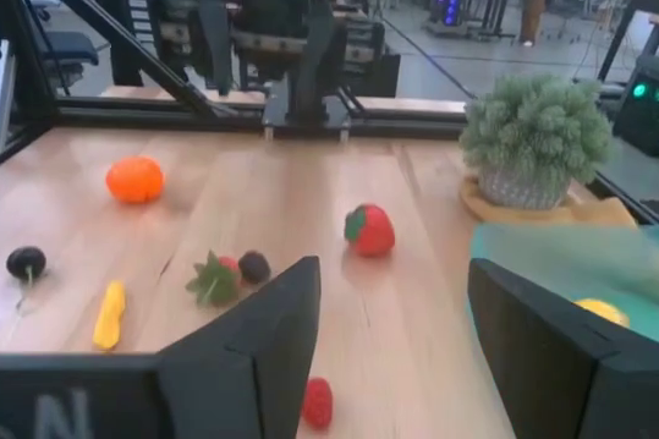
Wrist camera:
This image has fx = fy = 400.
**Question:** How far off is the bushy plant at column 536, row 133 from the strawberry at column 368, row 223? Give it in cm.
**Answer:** 17.7 cm

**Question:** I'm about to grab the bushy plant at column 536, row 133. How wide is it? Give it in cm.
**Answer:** 13.4 cm

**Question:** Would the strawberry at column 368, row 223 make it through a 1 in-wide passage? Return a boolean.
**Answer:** false

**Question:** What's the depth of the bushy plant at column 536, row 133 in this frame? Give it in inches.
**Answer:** 14.4 in

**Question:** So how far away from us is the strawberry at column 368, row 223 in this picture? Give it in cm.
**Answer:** 34.7 cm

